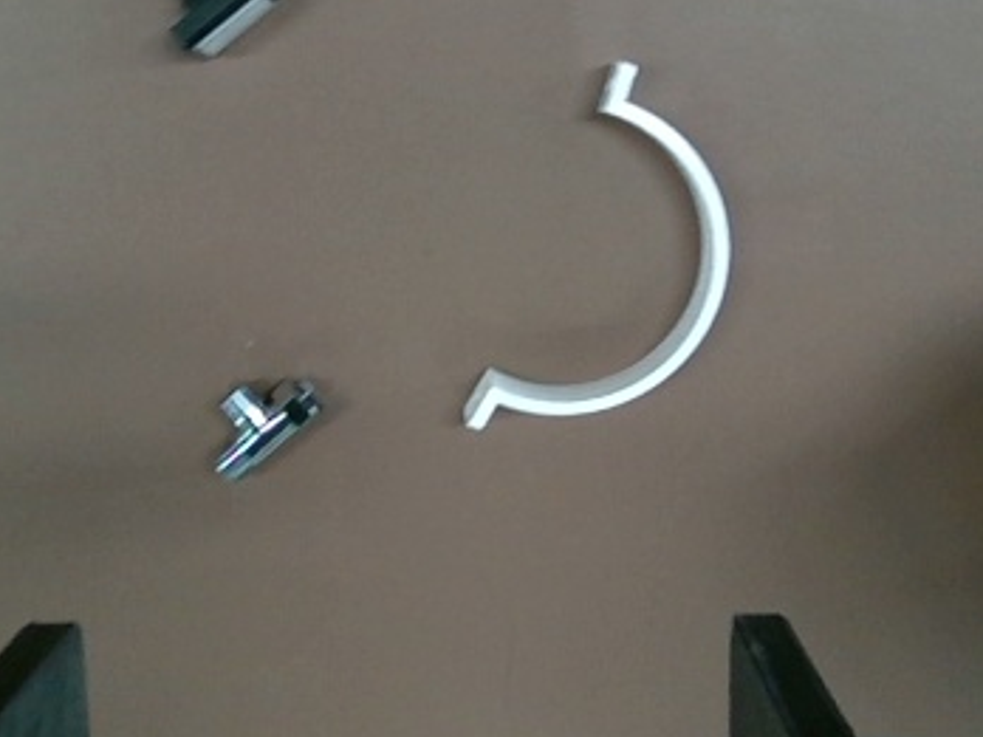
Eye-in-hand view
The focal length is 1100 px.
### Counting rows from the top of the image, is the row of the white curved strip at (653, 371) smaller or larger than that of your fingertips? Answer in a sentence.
The row number is smaller for the white curved strip at (653, 371).

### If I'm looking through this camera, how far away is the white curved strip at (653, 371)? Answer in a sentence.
Measured from the camera, the white curved strip at (653, 371) is 54.6 centimetres away.

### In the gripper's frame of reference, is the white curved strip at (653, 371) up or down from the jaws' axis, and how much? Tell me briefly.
Move the gripper 4.2 centimetres down.

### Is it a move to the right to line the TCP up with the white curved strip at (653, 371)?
yes

